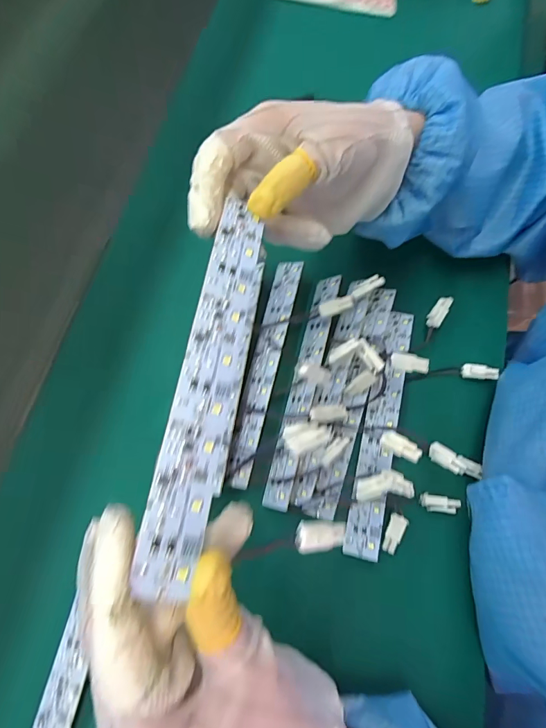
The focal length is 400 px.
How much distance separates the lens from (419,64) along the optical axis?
0.263 m

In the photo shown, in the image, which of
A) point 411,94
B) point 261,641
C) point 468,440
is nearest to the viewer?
point 261,641

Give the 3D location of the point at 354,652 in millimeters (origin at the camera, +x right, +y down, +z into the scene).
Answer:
(55, 195, 264)

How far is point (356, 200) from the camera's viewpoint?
0.252 m

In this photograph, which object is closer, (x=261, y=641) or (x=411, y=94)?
(x=261, y=641)

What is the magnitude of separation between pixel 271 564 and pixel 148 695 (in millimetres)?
180

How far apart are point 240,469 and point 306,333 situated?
4.88 inches

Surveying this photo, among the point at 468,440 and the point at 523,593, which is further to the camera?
the point at 468,440

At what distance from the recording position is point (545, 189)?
0.993ft

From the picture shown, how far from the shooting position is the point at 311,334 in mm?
328

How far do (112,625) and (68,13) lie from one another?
2.215 feet

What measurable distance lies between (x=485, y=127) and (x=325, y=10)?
345 millimetres

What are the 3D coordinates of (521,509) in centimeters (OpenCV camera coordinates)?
(12.9, 7.5, 20.6)

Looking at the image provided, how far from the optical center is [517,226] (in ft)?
1.056

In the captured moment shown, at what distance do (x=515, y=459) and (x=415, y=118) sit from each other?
8.56 inches

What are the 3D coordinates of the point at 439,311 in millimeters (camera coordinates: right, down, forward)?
(135, -42, 325)

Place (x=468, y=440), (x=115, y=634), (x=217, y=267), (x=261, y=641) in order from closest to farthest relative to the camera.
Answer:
1. (x=115, y=634)
2. (x=261, y=641)
3. (x=217, y=267)
4. (x=468, y=440)

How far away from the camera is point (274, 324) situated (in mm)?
328

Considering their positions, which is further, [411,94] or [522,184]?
[522,184]

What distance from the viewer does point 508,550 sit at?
21.1 centimetres

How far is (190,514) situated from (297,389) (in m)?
0.173

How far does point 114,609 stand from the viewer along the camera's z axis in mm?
127

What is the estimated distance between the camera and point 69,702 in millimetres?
236
